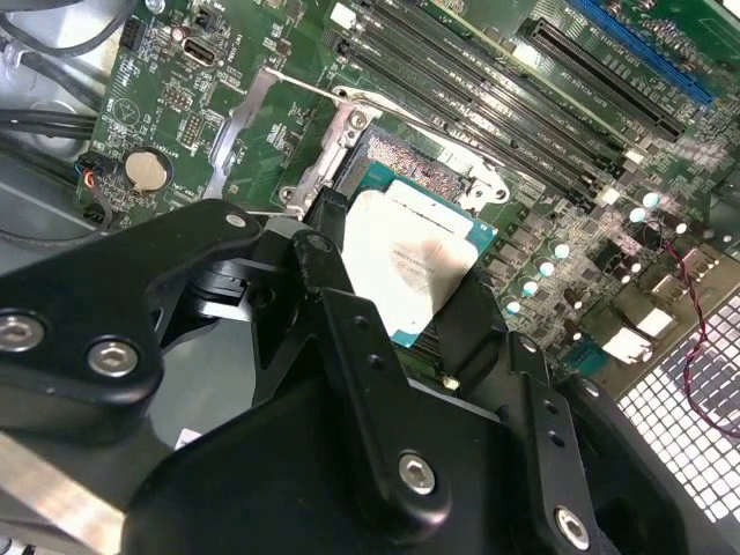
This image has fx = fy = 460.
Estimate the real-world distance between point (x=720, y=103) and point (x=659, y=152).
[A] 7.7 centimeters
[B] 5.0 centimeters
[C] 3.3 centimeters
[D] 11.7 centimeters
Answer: [C]
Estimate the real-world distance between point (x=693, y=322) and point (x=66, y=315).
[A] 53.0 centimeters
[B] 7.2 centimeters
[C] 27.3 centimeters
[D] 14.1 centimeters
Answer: [C]
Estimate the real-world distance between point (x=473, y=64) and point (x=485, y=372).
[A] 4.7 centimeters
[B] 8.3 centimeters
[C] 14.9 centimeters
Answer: [C]
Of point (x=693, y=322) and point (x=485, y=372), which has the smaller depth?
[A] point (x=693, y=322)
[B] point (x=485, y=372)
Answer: [B]
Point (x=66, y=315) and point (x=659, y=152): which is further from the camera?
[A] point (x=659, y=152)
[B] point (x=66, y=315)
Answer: [A]
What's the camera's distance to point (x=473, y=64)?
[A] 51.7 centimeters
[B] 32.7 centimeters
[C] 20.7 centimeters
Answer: [C]
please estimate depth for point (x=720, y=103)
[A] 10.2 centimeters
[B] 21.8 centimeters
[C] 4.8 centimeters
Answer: [B]
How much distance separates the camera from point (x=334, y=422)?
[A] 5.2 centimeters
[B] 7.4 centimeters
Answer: [B]
